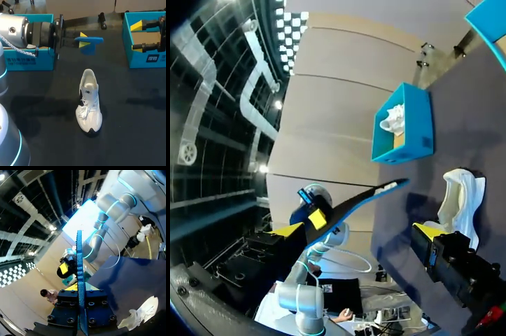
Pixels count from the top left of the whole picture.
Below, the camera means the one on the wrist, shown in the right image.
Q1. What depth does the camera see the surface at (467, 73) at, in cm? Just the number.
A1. 27.4

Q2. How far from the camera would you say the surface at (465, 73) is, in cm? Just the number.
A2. 28.1

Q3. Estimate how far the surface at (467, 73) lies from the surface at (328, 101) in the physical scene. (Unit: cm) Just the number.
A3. 180.1

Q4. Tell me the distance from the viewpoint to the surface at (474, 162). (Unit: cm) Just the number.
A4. 28.3

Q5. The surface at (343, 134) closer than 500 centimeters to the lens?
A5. Yep.

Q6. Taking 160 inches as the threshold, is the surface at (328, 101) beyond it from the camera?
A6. Nope.

